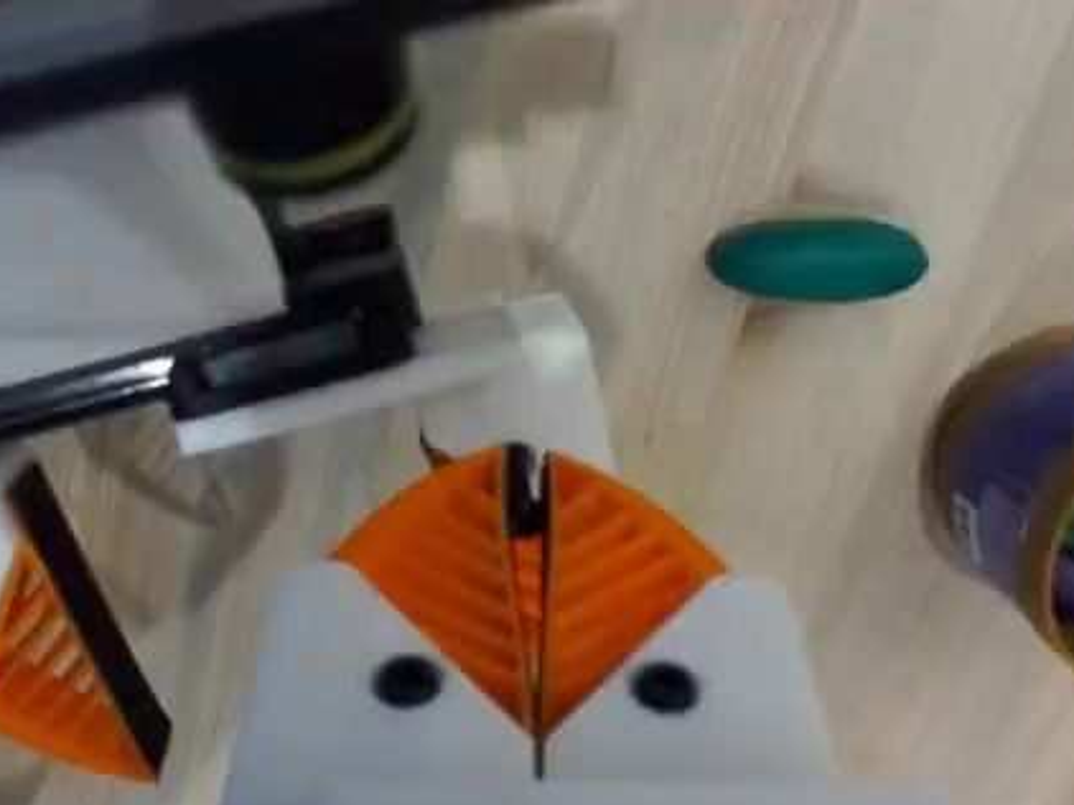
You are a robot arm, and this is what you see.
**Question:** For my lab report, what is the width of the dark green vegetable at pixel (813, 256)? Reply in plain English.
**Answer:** 3.3 cm

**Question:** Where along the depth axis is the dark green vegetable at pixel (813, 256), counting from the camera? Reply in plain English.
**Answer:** Looks like 36.9 cm.

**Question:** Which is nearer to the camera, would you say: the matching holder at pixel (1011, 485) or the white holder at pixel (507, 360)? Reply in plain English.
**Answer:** The white holder is nearer.

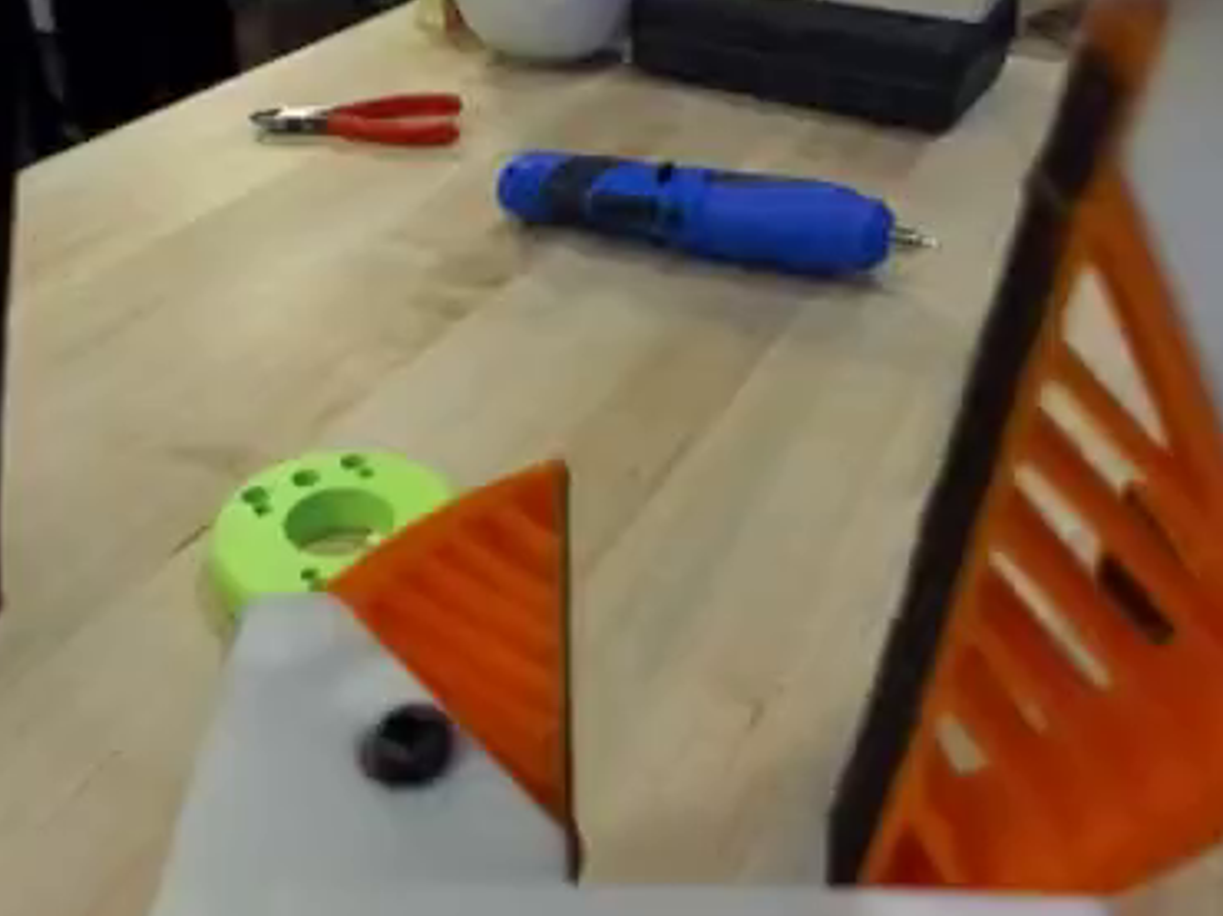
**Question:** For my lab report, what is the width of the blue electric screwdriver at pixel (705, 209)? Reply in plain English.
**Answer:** 4.6 cm

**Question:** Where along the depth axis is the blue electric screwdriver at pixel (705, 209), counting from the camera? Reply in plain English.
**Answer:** Looks like 60.5 cm.

